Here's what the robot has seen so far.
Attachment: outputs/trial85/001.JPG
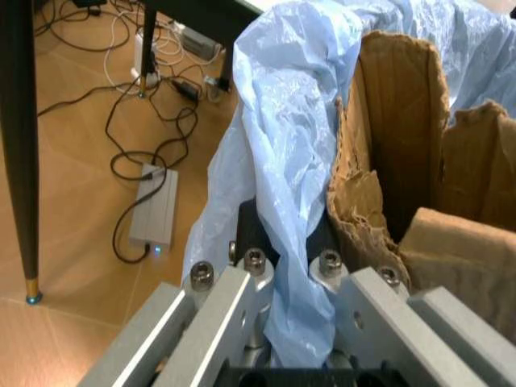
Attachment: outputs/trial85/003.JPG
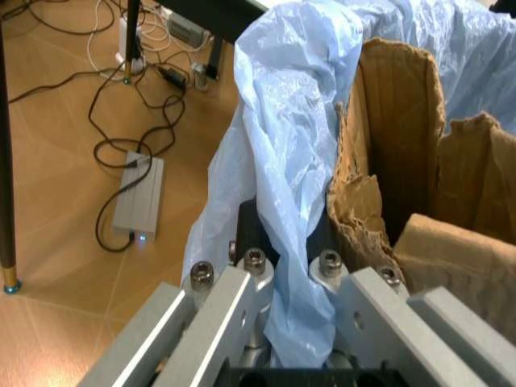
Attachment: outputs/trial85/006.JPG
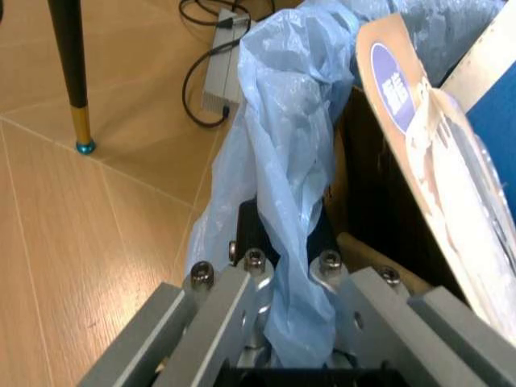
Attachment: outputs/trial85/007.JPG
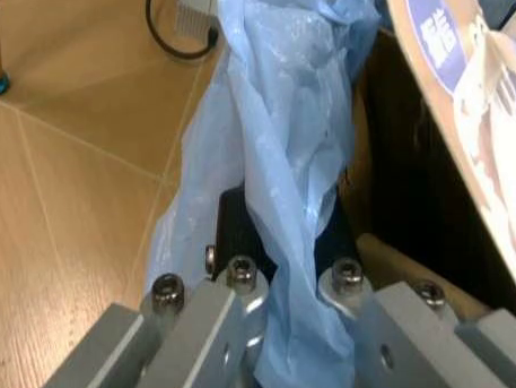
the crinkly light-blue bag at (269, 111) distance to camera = 9.3 centimetres
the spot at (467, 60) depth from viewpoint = 7.5 centimetres
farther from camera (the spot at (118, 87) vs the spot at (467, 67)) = the spot at (118, 87)
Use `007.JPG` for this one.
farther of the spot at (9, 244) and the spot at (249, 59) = the spot at (9, 244)
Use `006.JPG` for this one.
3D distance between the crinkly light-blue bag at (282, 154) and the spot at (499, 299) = 7.4 centimetres
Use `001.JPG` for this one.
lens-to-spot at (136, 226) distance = 87.2 centimetres
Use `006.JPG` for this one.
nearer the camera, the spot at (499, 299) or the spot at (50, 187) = the spot at (499, 299)
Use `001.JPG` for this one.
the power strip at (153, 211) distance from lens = 92.1 centimetres
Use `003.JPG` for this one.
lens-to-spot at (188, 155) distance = 113.3 centimetres
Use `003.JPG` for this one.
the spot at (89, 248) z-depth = 81.3 centimetres
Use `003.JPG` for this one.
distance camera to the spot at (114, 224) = 83.6 centimetres
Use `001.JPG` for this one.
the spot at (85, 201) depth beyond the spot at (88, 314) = 14.5 centimetres
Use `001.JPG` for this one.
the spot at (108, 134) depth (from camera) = 104.6 centimetres
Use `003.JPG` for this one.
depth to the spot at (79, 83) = 107.6 centimetres
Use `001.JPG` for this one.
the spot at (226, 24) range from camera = 25.8 centimetres
